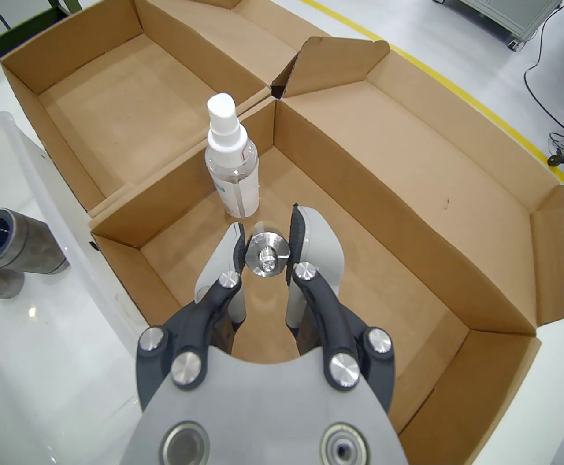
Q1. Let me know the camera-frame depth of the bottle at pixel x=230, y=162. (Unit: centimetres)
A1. 14.4cm

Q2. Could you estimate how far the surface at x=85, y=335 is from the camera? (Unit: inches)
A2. 7.9in

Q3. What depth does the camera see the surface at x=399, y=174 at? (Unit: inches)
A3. 7.8in

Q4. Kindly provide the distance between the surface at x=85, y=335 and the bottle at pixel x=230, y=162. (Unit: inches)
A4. 9.1in

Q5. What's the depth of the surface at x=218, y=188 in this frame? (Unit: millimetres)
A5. 177mm

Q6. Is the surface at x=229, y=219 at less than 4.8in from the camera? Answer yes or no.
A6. no

